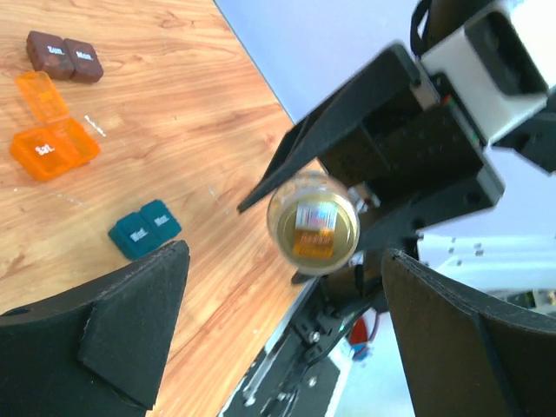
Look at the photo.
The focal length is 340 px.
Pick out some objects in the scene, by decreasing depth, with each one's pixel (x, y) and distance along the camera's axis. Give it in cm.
1. brown block: [83, 56]; 33.6 cm
2. brown block: [48, 53]; 30.9 cm
3. orange translucent block: [74, 136]; 29.7 cm
4. orange translucent block: [40, 93]; 28.1 cm
5. orange translucent block: [45, 156]; 26.9 cm

